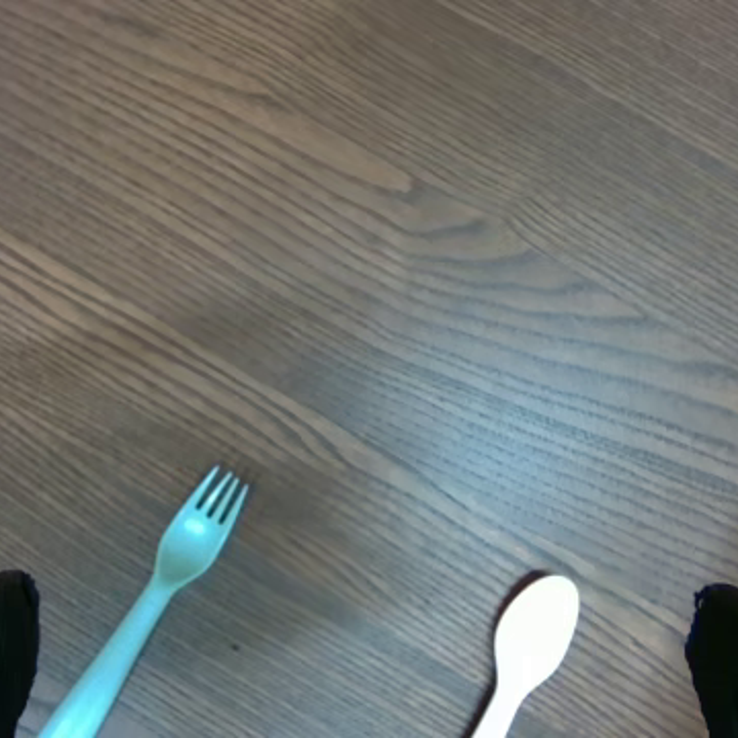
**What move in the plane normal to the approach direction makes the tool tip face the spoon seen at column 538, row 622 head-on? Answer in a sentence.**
Move 7.8 centimeters to the right and 16.5 centimeters down.

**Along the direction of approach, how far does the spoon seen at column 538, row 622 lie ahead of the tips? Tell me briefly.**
15.3 centimeters along the approach axis.

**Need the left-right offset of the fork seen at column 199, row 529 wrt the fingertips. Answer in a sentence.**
It comes to 7.5 centimeters to the left.

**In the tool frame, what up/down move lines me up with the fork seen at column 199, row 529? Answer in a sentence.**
The up/down move of the end effector in its own frame that lines it up with the fork seen at column 199, row 529 is 12.2 centimeters down.

